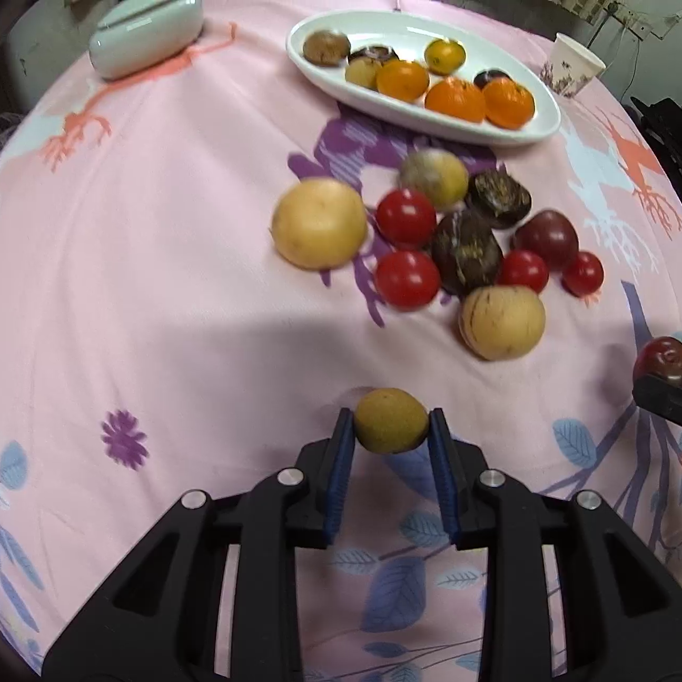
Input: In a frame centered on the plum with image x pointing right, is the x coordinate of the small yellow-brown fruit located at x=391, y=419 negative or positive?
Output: negative
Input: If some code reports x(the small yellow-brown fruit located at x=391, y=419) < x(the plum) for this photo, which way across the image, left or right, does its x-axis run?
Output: right
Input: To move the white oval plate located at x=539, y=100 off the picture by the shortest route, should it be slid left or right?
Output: right
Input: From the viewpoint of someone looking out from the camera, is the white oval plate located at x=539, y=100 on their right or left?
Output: right
